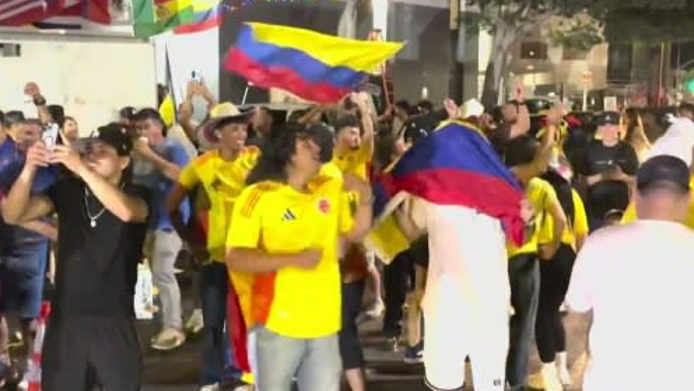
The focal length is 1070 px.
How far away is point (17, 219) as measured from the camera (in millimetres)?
4866

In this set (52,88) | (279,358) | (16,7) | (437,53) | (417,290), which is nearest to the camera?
(279,358)

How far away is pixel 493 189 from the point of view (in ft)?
17.2

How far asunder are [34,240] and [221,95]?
17.6 meters

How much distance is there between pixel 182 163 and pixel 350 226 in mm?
3797

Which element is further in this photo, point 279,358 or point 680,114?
point 680,114

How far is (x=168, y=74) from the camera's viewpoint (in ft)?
50.5

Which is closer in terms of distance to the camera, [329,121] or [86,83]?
[329,121]

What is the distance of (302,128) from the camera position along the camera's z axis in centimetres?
480

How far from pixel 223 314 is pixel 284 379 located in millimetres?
2306

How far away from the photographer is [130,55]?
1419 cm

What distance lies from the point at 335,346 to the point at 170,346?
411 cm

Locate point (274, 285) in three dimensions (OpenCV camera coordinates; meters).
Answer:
(-0.31, 0.39, 4.64)

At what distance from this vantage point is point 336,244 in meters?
4.84

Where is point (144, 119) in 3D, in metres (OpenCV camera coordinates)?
(-1.60, -0.60, 8.46)

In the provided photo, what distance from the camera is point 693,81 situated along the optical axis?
168 ft

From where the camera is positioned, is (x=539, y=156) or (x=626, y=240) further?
(x=539, y=156)

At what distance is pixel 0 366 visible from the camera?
744 cm

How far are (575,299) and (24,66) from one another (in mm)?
9832

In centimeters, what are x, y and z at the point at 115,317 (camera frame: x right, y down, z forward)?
(-105, 55, 490)

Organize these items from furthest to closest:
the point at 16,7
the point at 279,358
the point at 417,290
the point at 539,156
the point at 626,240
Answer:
the point at 16,7
the point at 417,290
the point at 539,156
the point at 279,358
the point at 626,240

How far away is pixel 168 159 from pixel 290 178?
3917mm

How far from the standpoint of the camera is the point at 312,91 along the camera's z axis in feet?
26.1
